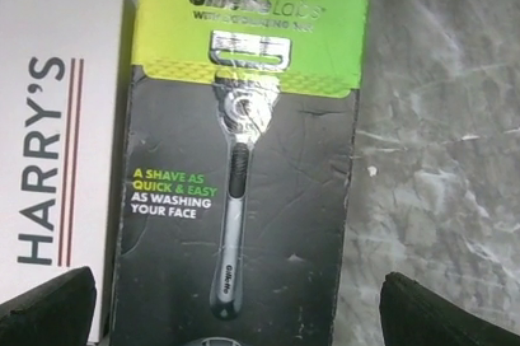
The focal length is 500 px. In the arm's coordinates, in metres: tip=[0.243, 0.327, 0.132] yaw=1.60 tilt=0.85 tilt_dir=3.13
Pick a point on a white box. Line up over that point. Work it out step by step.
White box: pixel (65, 34)
Spot straight below the gripper: (233, 258)
Offset right in the image ≈ -0.076 m
Offset up in the image ≈ 0.100 m
Image right, in the arm's axes = (cos(yaw), sin(yaw)) = (cos(1.60), sin(1.60)) = (-0.029, 1.000)
Image up, in the arm's axes = (-sin(yaw), cos(yaw)) = (-1.000, -0.029)
Move = offset right × image right + offset up × image up = -0.076 × (-0.029, 1.000) + 0.100 × (-1.000, -0.029) = (-0.098, -0.079) m
Goal = tip + move = (0.243, 0.327) + (-0.098, -0.079) = (0.145, 0.248) m
Distance to move = √((-0.098)² + (-0.079)²) = 0.126 m
Already lined up (within 0.02 m)? 0.126 ≥ 0.02, so no
